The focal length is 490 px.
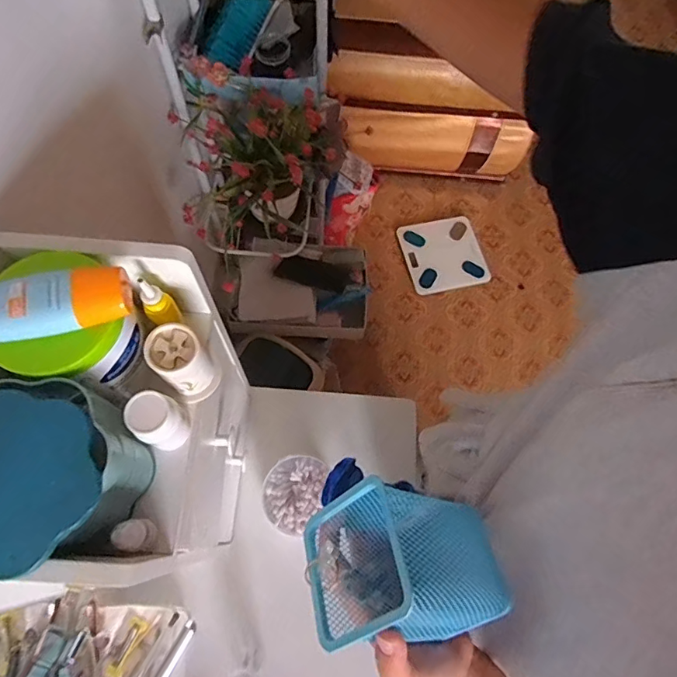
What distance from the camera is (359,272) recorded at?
122.2 centimetres

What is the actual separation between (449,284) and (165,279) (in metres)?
1.42

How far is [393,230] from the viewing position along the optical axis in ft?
5.82

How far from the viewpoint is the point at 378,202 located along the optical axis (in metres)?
1.78

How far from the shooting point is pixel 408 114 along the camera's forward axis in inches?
58.92

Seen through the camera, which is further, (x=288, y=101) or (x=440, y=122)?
(x=440, y=122)

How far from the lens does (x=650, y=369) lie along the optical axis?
0.26 metres

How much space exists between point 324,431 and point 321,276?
552mm

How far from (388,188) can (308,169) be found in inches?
34.36

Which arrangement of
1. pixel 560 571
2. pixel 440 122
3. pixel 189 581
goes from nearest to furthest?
pixel 560 571, pixel 189 581, pixel 440 122

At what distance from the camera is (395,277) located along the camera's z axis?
5.549 ft

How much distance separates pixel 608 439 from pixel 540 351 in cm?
147.7

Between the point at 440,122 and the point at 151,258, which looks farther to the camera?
the point at 440,122

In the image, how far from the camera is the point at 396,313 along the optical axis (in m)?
1.64

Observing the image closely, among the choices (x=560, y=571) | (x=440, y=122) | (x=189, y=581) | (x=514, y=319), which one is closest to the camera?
(x=560, y=571)

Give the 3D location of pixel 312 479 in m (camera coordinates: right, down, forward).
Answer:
(-0.034, 0.184, 0.643)

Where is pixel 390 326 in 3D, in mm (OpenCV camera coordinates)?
(173, -40, 1615)

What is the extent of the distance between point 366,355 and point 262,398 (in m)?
0.86

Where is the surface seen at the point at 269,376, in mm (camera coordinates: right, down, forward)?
(-157, 86, 1121)

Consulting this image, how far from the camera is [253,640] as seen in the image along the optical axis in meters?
0.63

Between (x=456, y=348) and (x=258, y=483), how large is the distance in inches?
42.12

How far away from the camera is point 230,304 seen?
1150mm

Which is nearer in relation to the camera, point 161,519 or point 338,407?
point 161,519
